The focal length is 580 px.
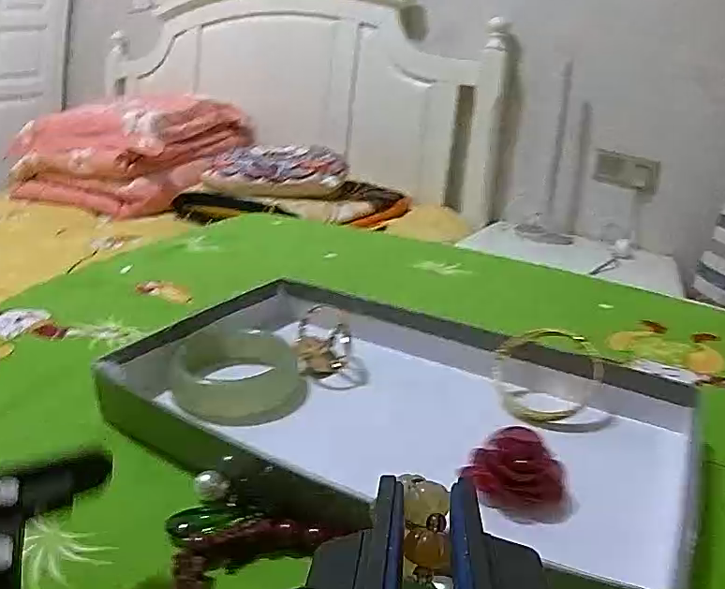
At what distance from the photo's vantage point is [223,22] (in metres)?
1.776

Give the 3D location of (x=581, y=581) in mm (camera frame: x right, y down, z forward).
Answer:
(71, 94, 163)

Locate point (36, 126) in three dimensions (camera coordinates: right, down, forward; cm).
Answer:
(-107.3, -56.9, 163.1)

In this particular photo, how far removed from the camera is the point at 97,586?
184 mm

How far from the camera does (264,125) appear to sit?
1812 millimetres

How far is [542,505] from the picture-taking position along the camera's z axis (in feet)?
0.784

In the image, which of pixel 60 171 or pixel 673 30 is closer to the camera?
pixel 673 30

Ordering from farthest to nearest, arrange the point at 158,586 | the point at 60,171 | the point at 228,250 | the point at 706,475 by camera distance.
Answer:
the point at 60,171, the point at 228,250, the point at 706,475, the point at 158,586

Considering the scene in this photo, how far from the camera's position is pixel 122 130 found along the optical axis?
4.844 feet

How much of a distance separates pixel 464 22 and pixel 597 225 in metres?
0.678

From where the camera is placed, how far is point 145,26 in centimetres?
200.6

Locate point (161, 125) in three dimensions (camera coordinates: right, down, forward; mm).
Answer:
(-558, -473, 1487)

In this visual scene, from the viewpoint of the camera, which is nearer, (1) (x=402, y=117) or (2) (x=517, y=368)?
(2) (x=517, y=368)

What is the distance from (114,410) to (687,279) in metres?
1.447

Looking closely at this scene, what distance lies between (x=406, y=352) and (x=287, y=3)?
5.317 ft

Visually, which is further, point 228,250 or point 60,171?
point 60,171

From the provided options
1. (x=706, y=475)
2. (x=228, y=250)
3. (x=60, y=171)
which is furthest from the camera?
(x=60, y=171)

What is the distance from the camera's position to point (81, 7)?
2.158m

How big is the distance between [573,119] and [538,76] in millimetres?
151

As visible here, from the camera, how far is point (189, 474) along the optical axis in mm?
255

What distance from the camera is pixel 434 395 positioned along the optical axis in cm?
32.9

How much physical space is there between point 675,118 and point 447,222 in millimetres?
672
